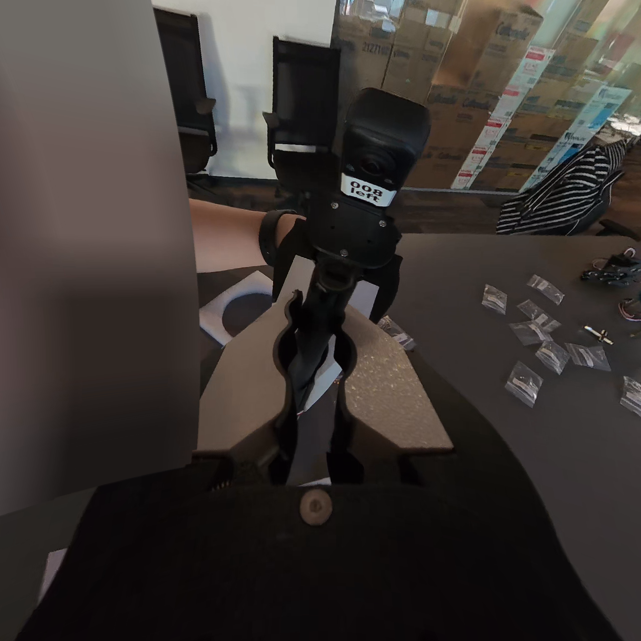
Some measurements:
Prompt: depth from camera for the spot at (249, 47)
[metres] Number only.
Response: 1.68

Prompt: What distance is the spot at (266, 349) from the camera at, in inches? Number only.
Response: 4

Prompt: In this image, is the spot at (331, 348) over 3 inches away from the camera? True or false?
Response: True

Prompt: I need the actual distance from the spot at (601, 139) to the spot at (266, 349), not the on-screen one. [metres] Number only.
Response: 4.47

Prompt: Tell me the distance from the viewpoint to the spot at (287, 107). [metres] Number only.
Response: 1.84

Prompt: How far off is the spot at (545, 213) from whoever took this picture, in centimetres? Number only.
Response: 158

